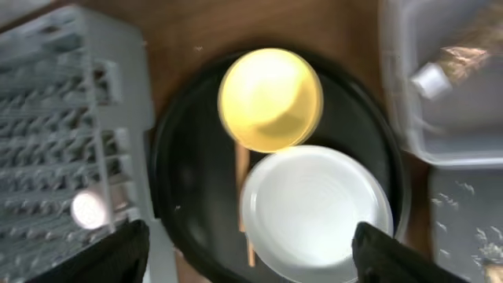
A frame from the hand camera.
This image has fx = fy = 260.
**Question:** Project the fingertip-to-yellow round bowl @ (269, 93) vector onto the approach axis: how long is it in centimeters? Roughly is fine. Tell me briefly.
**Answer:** Approximately 26 cm.

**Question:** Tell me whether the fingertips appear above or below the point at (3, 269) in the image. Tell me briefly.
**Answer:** The fingertips appear above the point at (3, 269) in the image.

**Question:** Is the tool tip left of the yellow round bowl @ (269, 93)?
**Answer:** Yes

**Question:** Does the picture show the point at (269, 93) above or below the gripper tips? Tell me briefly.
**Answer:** In the picture, the point at (269, 93) is above the gripper tips.

